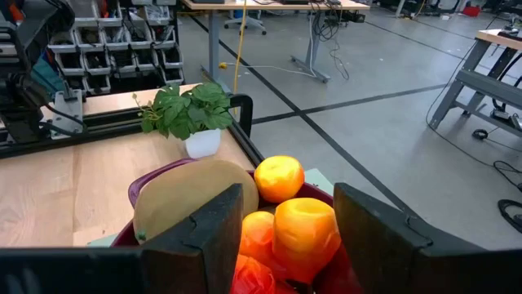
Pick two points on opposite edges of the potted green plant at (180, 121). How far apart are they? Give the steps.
Physical span: about 15.9 cm
Edges: (142, 126), (229, 115)
Span in pixels = sqrt((229 - 142)^2 + (126 - 115)^2) = 88 px
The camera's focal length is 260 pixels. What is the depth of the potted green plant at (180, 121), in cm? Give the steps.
Distance = focal length * physical span / span in pixels = 260 * 15.9 / 88 = 47.0 cm
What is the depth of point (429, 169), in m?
1.894
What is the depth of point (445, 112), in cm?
227.1
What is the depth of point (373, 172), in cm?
181.0
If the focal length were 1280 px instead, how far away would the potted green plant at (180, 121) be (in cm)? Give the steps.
Distance = focal length * physical span / span in pixels = 1280 * 15.9 / 88 = 231.3 cm
